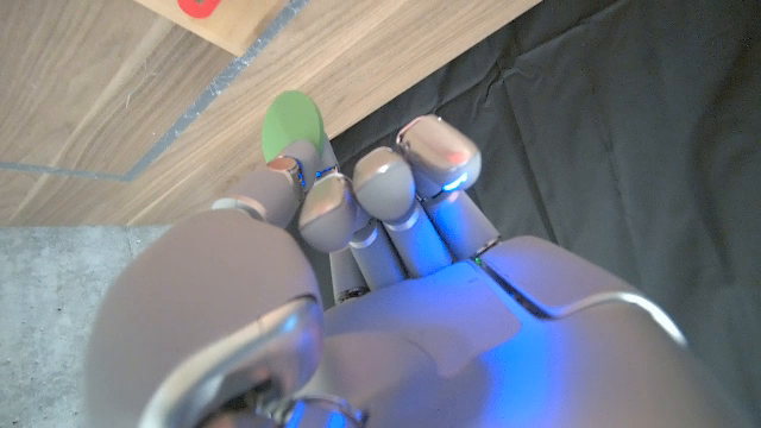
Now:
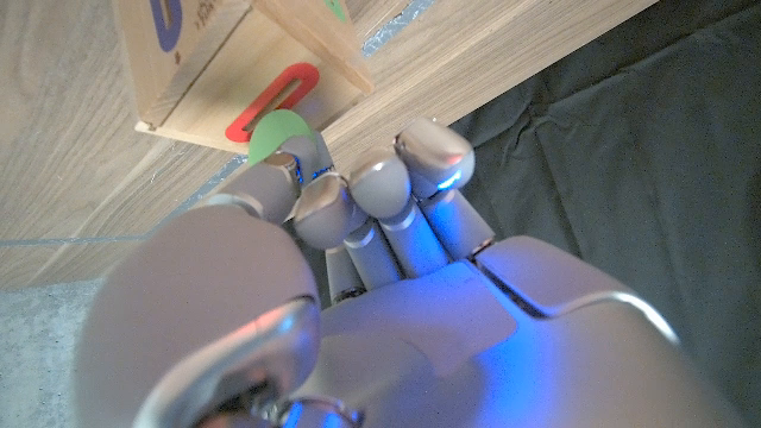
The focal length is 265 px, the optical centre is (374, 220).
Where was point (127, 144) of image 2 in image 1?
[98, 54]
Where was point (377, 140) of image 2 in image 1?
[350, 87]
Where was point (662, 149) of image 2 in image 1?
[617, 96]
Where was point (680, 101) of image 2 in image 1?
[634, 50]
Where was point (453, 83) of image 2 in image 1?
[420, 25]
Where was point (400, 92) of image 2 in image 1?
[367, 28]
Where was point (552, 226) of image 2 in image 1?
[516, 174]
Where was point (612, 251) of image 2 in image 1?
[570, 195]
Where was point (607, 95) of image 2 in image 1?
[568, 46]
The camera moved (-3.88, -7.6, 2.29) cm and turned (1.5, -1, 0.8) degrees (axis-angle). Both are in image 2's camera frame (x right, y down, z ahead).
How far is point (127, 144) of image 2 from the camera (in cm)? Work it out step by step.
In image 1: (98, 54)
Lens distortion: small, but non-square pixels can throw off triangulation
Depth ≈ 25.0 cm
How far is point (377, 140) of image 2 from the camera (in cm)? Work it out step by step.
In image 1: (350, 87)
Lens distortion: small, but non-square pixels can throw off triangulation
Depth ≈ 43.6 cm
